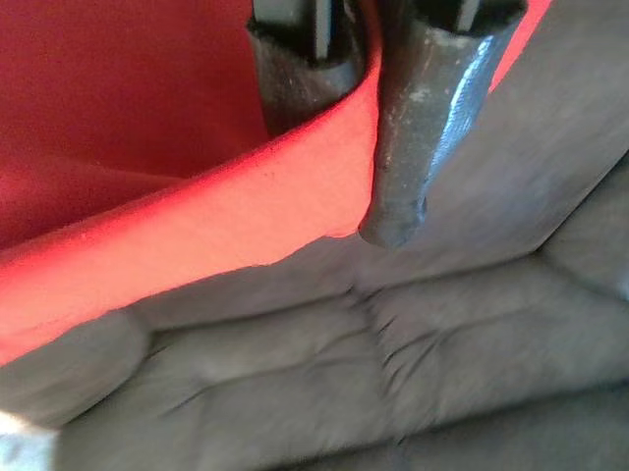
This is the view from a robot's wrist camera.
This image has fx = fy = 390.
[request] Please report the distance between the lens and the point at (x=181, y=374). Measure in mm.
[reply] 825 mm
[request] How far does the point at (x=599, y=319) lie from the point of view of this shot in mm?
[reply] 880 mm
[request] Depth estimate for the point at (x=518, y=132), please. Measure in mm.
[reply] 572 mm
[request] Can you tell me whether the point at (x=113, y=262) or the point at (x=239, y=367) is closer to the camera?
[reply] the point at (x=113, y=262)
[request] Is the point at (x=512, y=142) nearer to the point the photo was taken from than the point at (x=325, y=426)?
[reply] yes
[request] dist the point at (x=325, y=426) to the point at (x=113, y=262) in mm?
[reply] 854 mm
